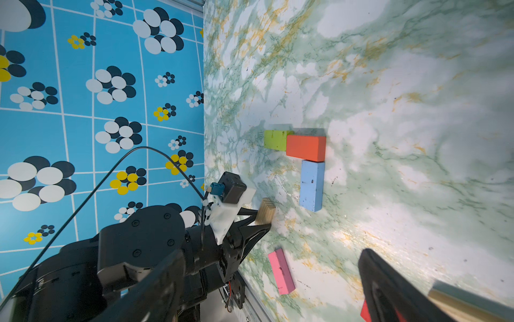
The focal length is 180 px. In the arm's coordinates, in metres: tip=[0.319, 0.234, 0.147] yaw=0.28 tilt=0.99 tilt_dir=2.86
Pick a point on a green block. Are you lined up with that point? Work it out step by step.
Green block: at (275, 139)
Spot straight below the gripper: (376, 212)
Error right in the picture ≈ -0.134 m
Error up in the picture ≈ 0.075 m
Picture right, in the arm's axes = (cos(yaw), sin(yaw)) = (cos(0.28), sin(0.28)) = (0.961, 0.276)
Picture up, in the arm's axes = (-sin(yaw), cos(yaw)) = (-0.276, 0.961)
Move = error right × picture right + error up × picture up = -0.134 × (0.961, 0.276) + 0.075 × (-0.276, 0.961) = (-0.149, 0.035) m
New position = tip + move = (0.319, 0.234) + (-0.149, 0.035) = (0.170, 0.269) m
Length of the move = √((-0.149)² + 0.035²) = 0.153 m
Lined up (within 0.02 m)? 0.153 ≥ 0.02, so no
